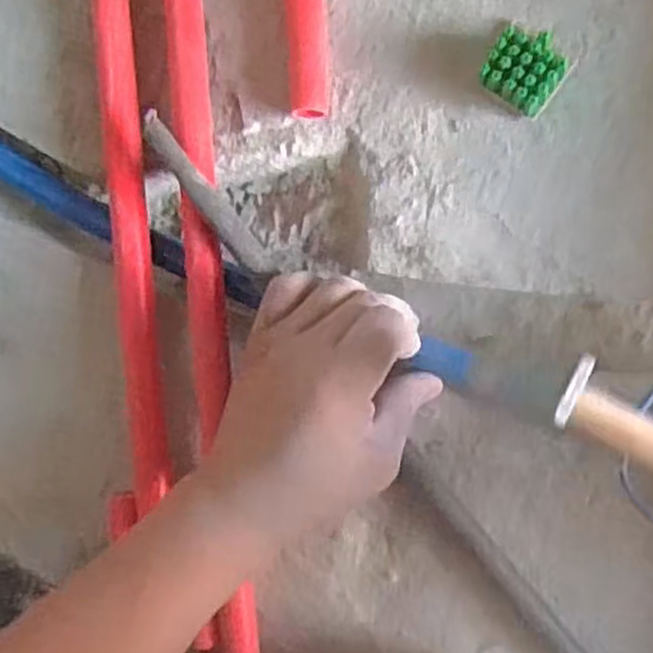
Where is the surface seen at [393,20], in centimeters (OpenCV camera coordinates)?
(3.7, -17.1, 43.5)

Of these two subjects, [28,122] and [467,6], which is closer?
[467,6]

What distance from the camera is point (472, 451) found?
45.1 cm

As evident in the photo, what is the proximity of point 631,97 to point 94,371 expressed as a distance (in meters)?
0.349

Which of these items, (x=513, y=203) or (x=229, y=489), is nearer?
(x=229, y=489)

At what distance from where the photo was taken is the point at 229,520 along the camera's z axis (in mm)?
382

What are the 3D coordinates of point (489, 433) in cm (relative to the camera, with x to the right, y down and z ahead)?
(9.2, 6.0, 45.0)

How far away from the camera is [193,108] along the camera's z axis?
440 mm

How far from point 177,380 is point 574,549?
244 millimetres

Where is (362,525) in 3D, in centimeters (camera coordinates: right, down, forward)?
(2.1, 11.4, 46.1)

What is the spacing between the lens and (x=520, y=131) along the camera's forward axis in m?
0.427

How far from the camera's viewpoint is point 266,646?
47.5cm

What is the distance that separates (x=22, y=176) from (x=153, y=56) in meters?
0.110

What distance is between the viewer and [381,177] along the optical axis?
0.443 meters

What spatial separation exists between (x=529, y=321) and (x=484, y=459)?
0.084 metres

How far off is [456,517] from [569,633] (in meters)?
0.088

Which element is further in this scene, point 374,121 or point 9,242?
point 9,242

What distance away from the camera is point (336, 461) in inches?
14.73

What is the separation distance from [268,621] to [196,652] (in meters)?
0.047

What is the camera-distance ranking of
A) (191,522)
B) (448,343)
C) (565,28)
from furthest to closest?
(448,343) > (565,28) > (191,522)

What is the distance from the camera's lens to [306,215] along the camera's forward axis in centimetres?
47.2

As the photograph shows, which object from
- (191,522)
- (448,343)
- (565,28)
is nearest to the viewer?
(191,522)

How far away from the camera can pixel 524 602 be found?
1.456 feet
